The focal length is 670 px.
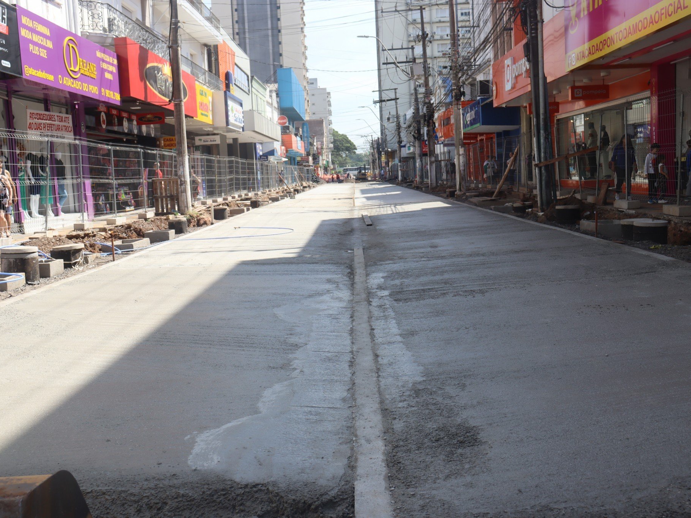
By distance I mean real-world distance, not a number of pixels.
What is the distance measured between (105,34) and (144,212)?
6.28 meters

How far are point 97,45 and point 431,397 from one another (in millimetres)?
17182

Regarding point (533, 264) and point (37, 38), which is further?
point (37, 38)

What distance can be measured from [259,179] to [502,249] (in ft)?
108

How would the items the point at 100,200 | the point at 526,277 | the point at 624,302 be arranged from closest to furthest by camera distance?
the point at 624,302 < the point at 526,277 < the point at 100,200

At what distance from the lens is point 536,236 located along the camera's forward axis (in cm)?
1156

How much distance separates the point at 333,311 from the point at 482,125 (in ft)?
91.0

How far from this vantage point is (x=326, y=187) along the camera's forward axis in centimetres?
6461

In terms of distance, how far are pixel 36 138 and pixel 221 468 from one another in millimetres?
11513

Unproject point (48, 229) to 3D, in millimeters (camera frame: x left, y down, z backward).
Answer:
(6328, -637, -14297)

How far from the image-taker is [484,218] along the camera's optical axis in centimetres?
1592

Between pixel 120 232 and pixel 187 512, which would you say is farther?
pixel 120 232

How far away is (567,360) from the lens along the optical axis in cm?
468

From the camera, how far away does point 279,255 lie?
11068 millimetres

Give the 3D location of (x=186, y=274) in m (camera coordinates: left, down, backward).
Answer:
(2.21, 0.21, -9.35)

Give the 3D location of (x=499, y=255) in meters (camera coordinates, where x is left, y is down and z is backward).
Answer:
(-2.19, -0.05, -9.60)

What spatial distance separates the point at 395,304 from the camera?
6935 mm

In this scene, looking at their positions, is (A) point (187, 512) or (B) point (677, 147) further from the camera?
(B) point (677, 147)

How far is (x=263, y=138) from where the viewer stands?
47.9 metres

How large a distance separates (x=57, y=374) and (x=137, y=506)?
2.23 meters

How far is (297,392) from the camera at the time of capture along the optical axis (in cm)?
439

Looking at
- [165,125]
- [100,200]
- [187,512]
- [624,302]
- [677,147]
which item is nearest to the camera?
[187,512]

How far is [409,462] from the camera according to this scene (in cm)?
330
